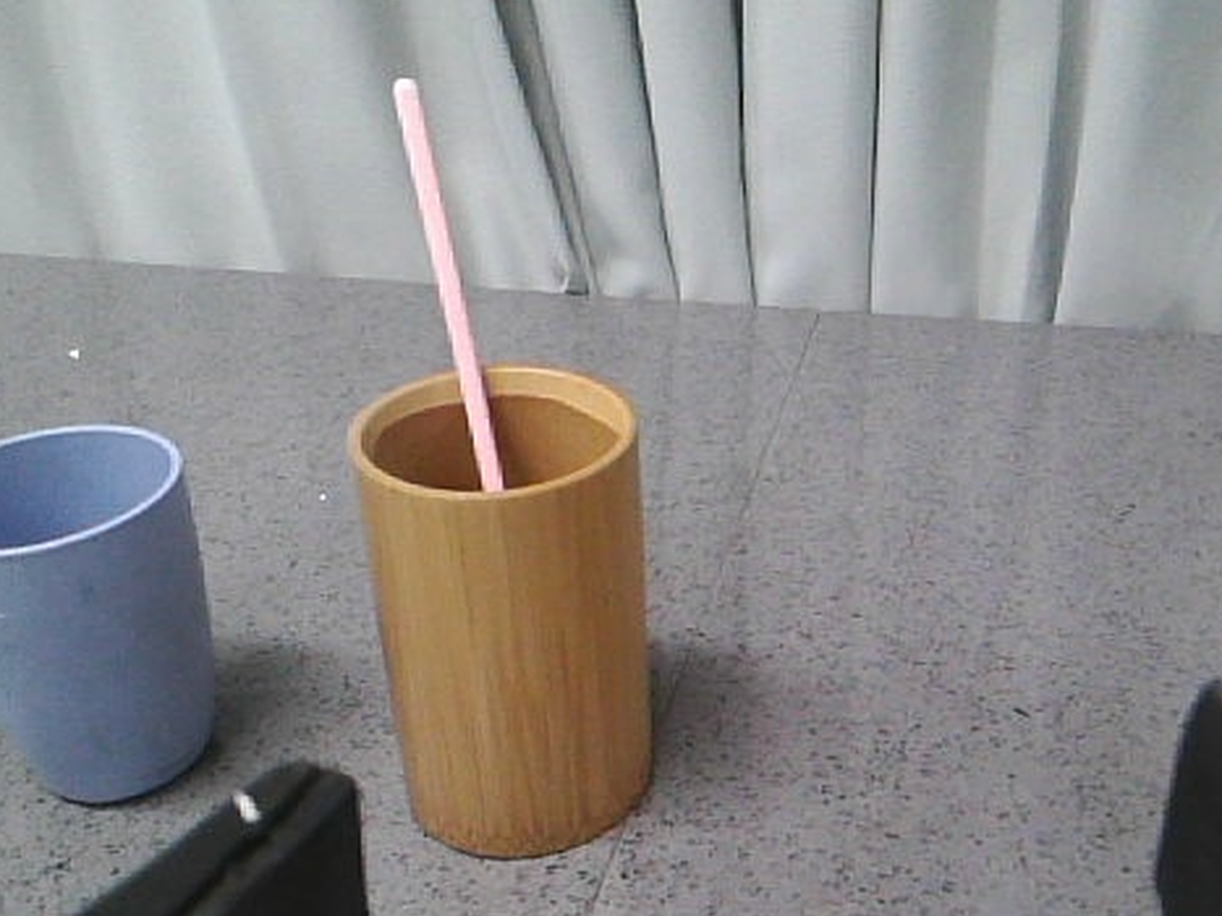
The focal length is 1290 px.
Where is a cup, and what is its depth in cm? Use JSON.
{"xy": [64, 605], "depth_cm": 37.1}
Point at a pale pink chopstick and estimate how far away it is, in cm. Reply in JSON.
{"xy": [448, 278], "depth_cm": 38.5}
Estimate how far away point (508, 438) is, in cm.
40.5
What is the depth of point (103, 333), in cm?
76.0
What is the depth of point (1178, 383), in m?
0.69
